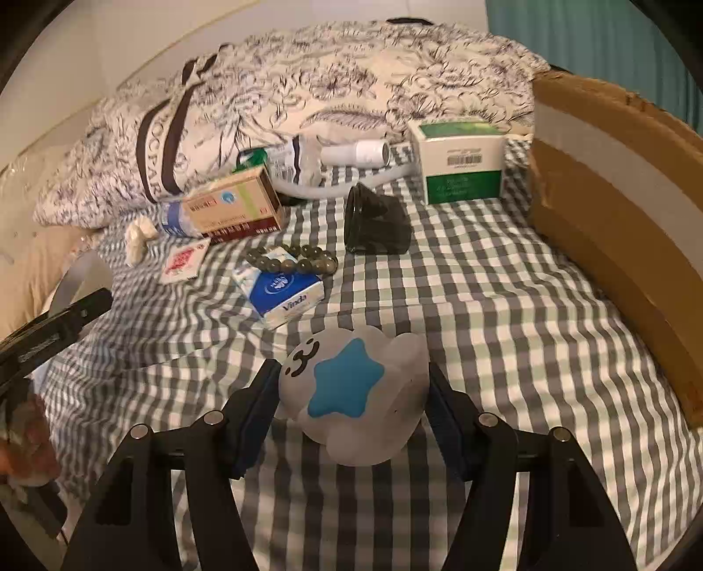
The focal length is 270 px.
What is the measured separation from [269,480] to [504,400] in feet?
0.460

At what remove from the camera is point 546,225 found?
0.600 ft

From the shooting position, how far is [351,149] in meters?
0.337

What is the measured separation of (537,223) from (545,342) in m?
0.120

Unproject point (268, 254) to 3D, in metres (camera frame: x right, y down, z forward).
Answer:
(-0.074, -0.035, 0.229)

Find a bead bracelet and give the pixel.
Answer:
(294, 261)

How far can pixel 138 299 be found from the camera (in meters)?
0.253

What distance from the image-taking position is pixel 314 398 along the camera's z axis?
0.297 ft

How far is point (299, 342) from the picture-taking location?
6.99 inches

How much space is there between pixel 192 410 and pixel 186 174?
1.402ft

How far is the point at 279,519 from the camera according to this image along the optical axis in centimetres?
10.3

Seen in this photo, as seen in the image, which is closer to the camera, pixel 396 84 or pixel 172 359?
pixel 172 359

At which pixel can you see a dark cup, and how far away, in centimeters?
(376, 224), 21.3 centimeters

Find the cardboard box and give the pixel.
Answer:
(615,211)

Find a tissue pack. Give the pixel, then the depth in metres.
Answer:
(286, 294), 0.186 metres

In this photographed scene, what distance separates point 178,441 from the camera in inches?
2.38

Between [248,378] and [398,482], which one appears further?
[248,378]

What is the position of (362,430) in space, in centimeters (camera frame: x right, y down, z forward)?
(0.4, 4.8, 8.6)

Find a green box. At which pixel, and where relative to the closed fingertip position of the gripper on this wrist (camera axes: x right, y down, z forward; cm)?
(462, 158), offset (10.3, -16.4, 8.8)

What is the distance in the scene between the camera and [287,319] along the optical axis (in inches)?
7.47

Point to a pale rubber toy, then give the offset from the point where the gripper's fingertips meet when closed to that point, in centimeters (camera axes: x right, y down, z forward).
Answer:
(353, 390), offset (0.0, -0.3, -4.1)

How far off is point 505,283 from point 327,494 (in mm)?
181

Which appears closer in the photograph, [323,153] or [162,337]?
[162,337]
